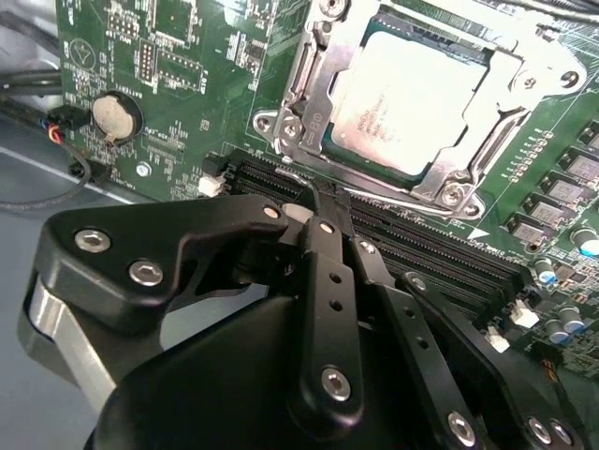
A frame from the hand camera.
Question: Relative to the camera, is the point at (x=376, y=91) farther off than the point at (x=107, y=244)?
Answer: yes

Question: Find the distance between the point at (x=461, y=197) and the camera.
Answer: 14.7 centimeters

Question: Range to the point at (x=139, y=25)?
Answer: 14.6 centimeters

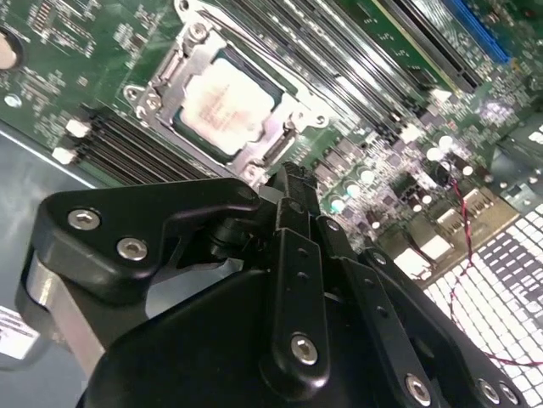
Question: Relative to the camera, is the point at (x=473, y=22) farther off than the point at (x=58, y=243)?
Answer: yes

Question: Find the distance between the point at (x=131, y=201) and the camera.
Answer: 8.2 centimeters

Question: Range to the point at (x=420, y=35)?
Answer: 16.9 centimeters

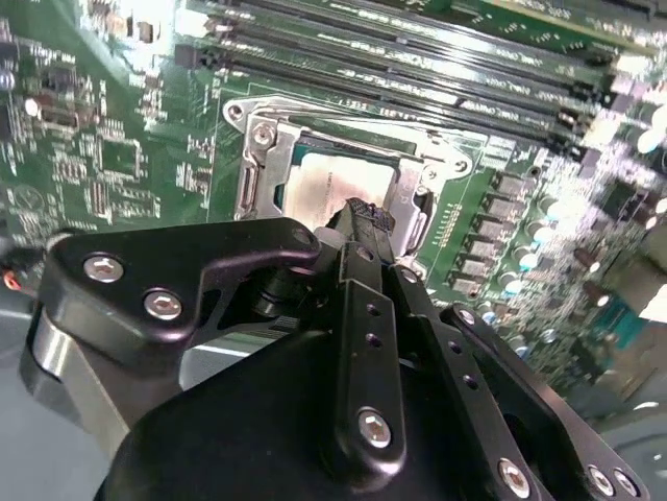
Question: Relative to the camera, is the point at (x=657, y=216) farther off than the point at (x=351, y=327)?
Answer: yes

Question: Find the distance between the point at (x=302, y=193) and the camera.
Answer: 17.1 centimeters

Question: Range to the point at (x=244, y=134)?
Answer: 16.3 centimeters

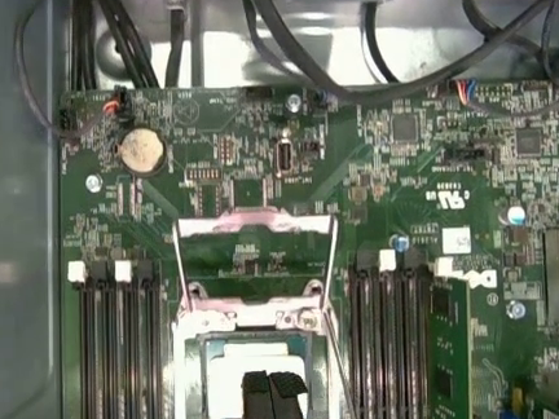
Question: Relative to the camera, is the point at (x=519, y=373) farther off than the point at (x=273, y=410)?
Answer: yes

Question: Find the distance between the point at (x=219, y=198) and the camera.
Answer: 23.9 centimeters

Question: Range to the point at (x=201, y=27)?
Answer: 25.5 centimeters

